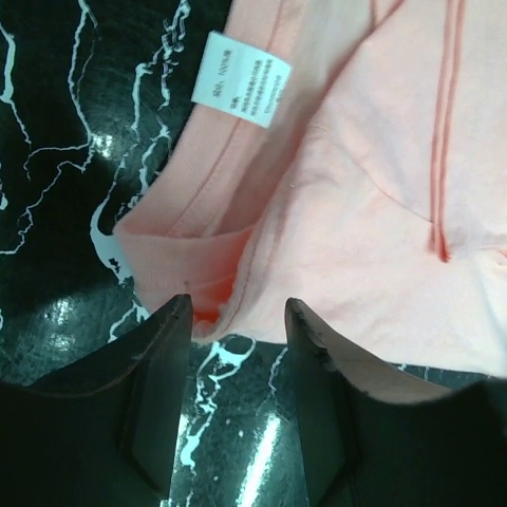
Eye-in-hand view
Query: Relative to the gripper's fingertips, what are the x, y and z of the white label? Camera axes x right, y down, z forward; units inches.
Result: (0.1, -3.4, 0.3)
